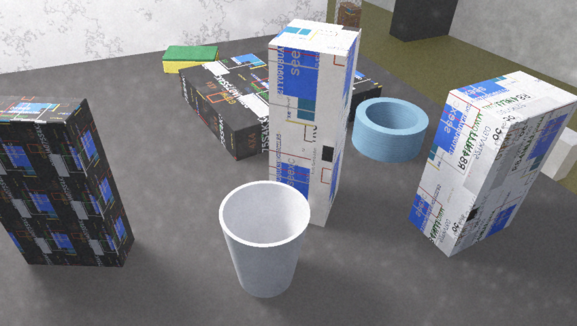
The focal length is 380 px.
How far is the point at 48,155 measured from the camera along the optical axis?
0.300 meters

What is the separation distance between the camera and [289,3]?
892 millimetres

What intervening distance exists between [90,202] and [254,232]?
0.155 meters

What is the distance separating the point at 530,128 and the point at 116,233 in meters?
0.392

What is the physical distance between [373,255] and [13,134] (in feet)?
1.138

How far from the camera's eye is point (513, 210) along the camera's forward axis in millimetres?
427

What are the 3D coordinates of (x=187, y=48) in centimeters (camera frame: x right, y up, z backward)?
(-20.2, 22.9, -76.0)

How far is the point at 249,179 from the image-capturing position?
0.503 m

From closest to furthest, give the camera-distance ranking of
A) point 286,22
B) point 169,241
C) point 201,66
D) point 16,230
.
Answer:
point 16,230 → point 169,241 → point 201,66 → point 286,22

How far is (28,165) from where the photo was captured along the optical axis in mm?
307

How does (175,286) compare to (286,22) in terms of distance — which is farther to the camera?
(286,22)

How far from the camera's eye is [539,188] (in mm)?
506

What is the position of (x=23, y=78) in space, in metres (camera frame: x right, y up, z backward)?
(-0.493, 0.158, -0.708)

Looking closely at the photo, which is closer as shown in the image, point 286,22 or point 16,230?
point 16,230

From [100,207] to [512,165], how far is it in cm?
37.8

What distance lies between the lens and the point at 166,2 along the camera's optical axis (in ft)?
2.540

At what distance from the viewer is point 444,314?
0.361m
